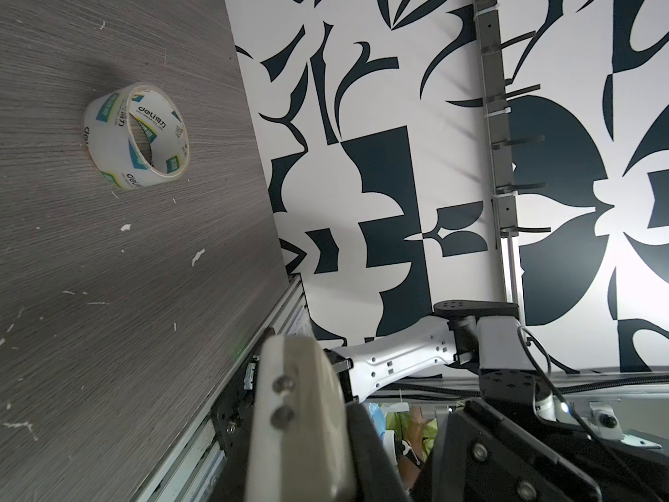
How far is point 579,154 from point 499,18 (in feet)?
0.88

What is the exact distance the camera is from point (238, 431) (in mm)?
85

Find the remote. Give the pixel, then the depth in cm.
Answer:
(295, 439), 6.6 cm

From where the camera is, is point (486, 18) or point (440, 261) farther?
point (440, 261)

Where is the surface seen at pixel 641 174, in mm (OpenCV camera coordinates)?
(531, -126, 616)

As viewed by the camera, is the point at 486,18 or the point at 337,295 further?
the point at 337,295

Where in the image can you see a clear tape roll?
[136, 135]

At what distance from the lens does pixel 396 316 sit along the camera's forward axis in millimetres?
765

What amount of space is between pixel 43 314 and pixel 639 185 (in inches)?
33.83

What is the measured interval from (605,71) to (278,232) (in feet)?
2.15

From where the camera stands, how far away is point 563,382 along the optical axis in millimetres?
721

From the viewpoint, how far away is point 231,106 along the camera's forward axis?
54.6 centimetres

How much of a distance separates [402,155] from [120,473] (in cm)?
62.5

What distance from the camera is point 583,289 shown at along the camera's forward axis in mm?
681

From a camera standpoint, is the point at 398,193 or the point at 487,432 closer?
the point at 487,432

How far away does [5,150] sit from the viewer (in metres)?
0.20

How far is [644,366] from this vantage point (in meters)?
0.70

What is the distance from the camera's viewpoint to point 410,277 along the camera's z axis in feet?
2.41

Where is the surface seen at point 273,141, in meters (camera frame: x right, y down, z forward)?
(-0.138, -0.228, 0.697)
